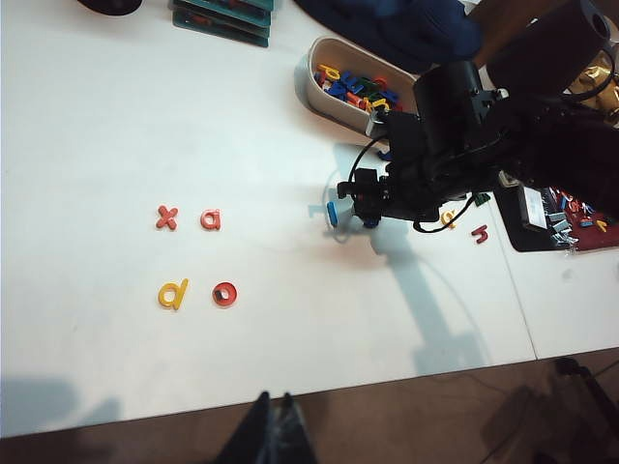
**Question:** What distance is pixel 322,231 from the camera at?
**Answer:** Looks like 21.5 inches.

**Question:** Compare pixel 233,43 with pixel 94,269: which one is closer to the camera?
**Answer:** Pixel 94,269, it seems.

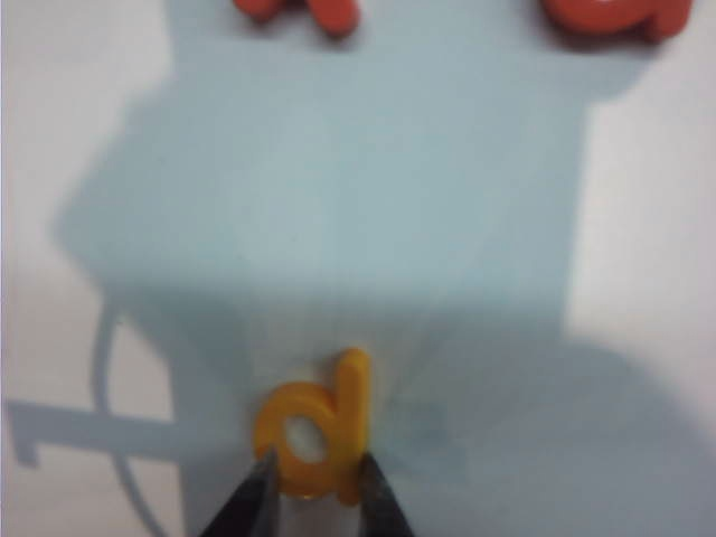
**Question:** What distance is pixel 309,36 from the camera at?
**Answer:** Looks like 3.3 inches.

